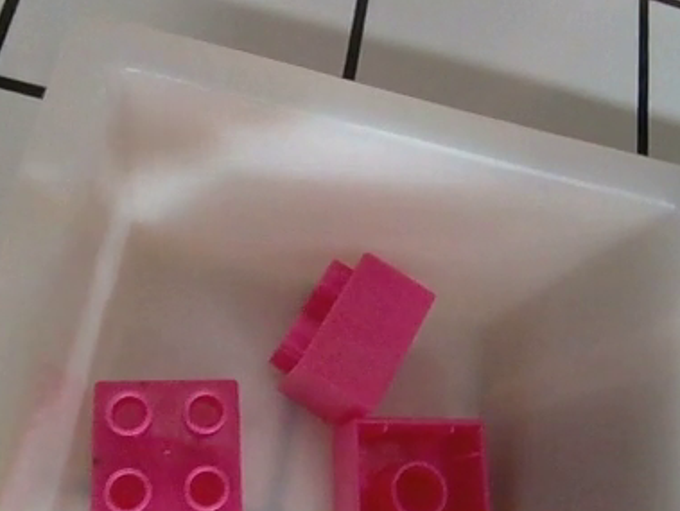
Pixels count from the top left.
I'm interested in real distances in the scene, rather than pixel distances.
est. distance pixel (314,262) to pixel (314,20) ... 9.2 centimeters
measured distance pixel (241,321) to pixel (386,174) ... 6.7 centimeters
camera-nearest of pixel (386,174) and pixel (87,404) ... pixel (386,174)
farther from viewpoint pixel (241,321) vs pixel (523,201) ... pixel (241,321)
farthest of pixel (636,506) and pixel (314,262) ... pixel (314,262)
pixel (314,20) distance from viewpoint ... 22.4 centimeters
